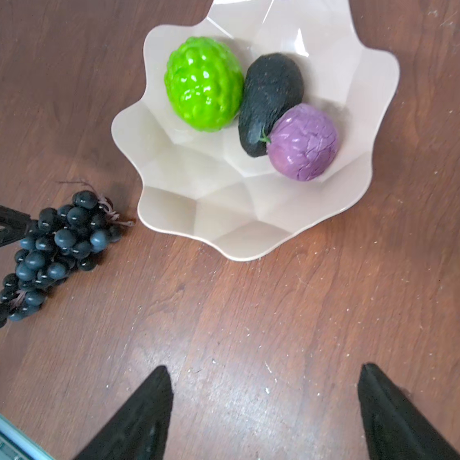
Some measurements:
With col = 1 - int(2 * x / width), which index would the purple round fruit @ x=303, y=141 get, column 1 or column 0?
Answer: column 0
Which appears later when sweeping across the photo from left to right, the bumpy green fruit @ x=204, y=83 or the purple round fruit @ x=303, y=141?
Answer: the purple round fruit
